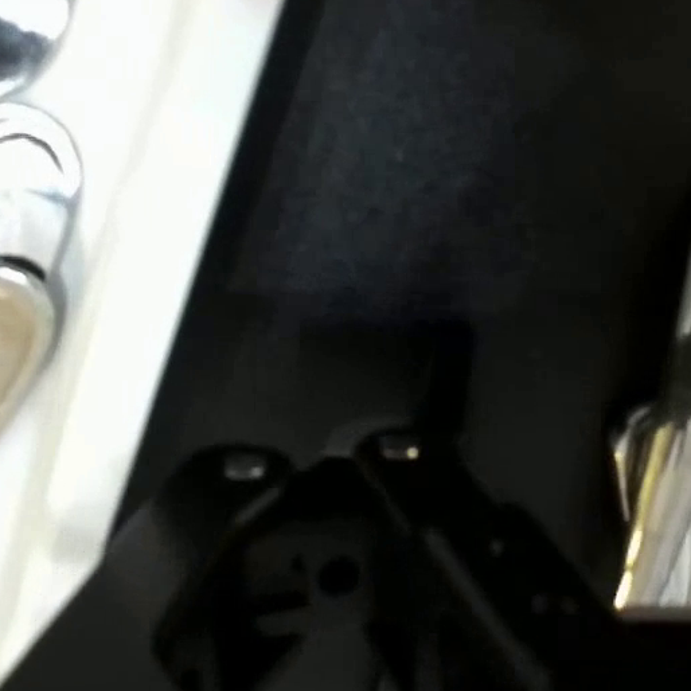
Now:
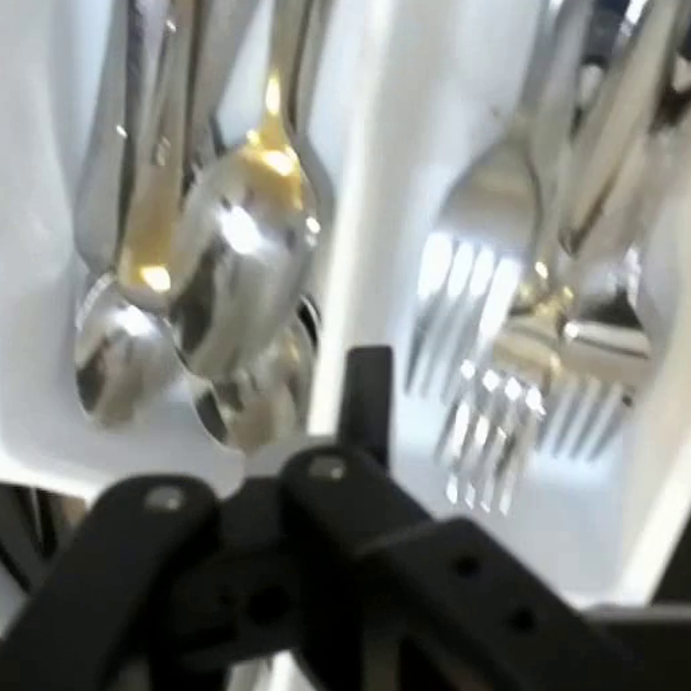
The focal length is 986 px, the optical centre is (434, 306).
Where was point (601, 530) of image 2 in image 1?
out of view
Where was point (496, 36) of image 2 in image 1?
out of view
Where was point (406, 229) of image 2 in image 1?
out of view
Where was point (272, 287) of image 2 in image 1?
out of view
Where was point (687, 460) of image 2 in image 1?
out of view
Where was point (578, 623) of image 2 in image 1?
on the gripper
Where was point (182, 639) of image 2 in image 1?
on the gripper
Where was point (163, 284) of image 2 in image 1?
out of view
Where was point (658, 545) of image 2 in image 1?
out of view
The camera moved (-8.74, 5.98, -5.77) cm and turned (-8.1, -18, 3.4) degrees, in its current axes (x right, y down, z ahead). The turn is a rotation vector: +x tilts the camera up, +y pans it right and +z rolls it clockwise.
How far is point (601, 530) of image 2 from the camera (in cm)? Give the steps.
In image 1: out of view, so can't triangulate
Depth by eye ≈ 28.5 cm
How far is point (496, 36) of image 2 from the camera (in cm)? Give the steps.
In image 1: out of view, so can't triangulate
Depth by eye ≈ 23.7 cm
